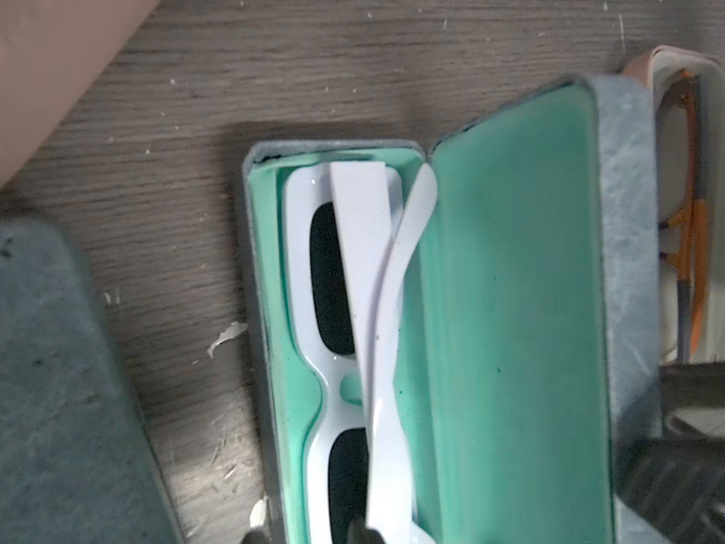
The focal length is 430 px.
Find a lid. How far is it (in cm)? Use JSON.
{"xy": [541, 236], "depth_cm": 9.7}
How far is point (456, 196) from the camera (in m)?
0.117
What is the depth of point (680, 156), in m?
0.215
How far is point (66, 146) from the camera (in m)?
0.117
